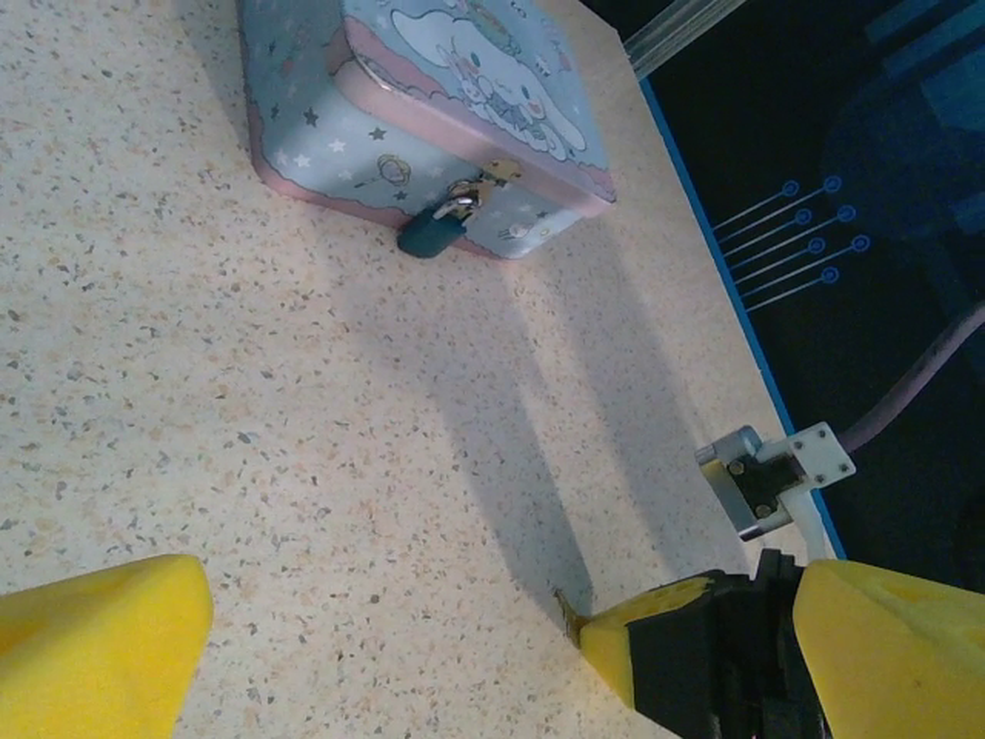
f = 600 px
- Work out the vector from the gripper's fingertips to the padlock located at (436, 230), giving x, y, z in inches along the camera axes x right, y down, z forward.
= (-1.1, -4.0, 7.7)
- Using the camera axes x right, y down, z forward, what are the x, y, z coordinates of the lid in inches?
= (-0.2, -4.9, 10.3)
